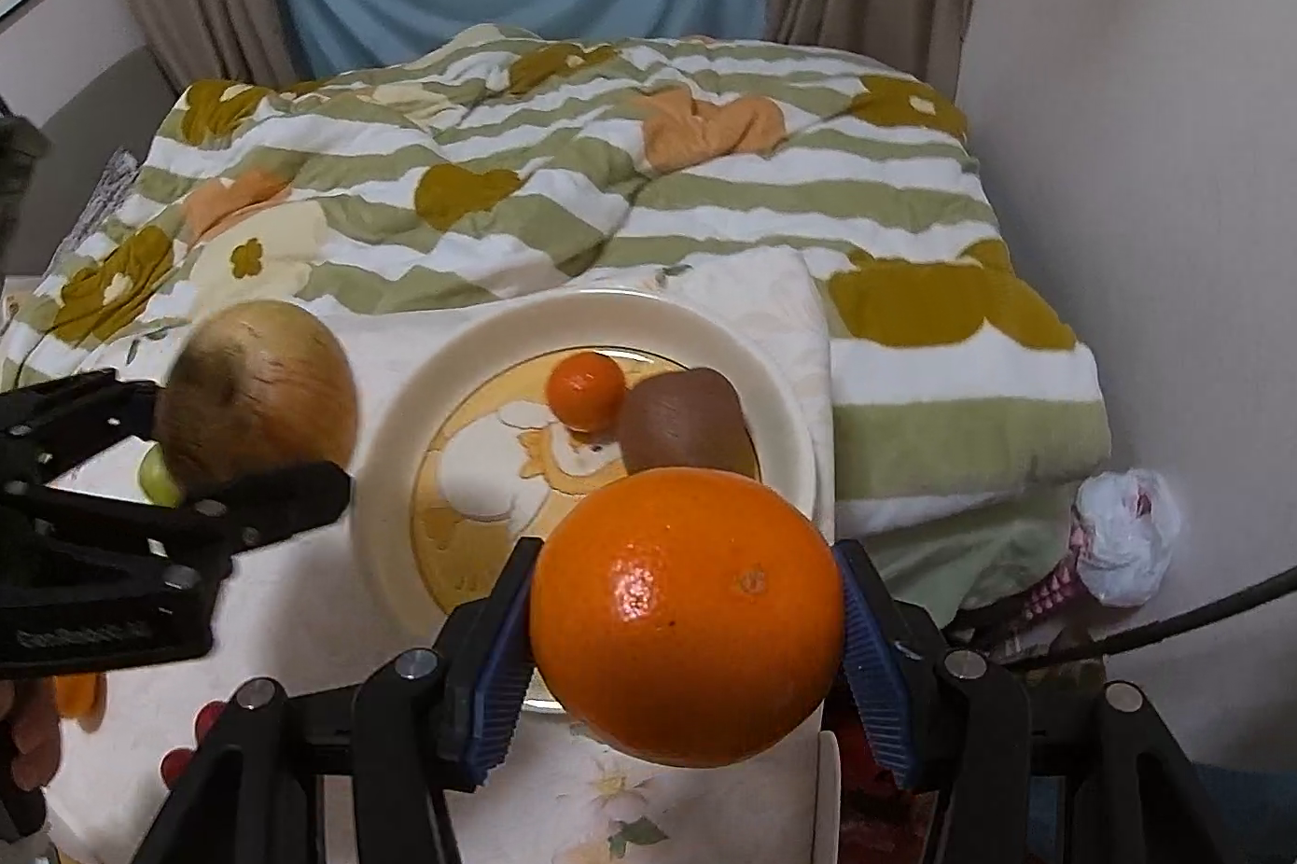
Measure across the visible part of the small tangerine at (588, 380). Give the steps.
Actual size: about 3.8 cm
Opposite edges: (570, 432), (598, 352)
Apparent size = sqrt((598 - 570)^2 + (432 - 352)^2) = 85 px
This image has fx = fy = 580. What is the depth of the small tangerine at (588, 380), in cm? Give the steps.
Depth = focal length * actual size / apparent size = 580 * 3.8 / 85 = 25.9 cm
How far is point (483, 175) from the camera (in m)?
0.69
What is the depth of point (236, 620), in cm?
21.6
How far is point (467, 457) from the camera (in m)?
0.26
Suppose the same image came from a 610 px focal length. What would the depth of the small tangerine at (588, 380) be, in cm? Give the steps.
Depth = focal length * actual size / apparent size = 610 * 3.8 / 85 = 27.3 cm
